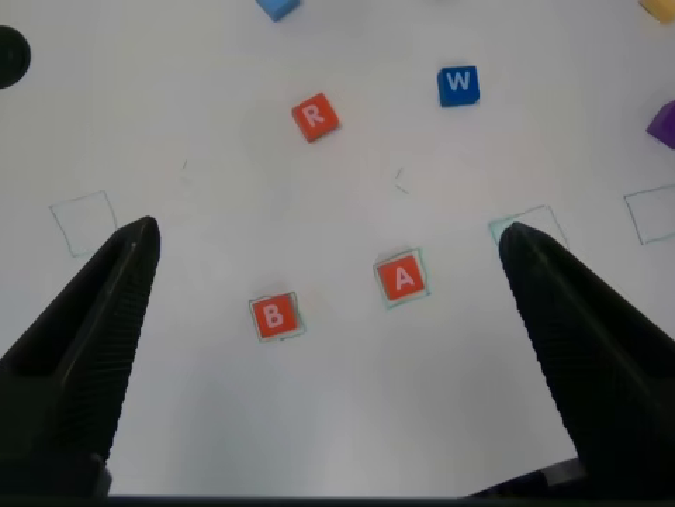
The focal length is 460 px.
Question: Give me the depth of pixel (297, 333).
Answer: 38.2 cm

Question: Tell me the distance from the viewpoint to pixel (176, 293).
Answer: 37.4 cm

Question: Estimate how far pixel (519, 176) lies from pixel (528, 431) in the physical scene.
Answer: 21.6 cm

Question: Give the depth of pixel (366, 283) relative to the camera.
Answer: 39.1 cm

